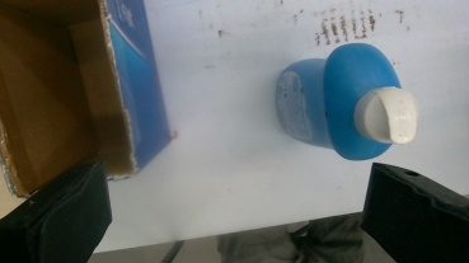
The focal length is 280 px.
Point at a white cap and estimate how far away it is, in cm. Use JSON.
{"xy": [385, 113], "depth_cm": 15.6}
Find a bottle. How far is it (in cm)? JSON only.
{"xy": [348, 111], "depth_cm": 18.0}
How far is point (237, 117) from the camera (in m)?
0.350
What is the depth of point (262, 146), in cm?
35.7
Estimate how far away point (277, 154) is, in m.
0.359
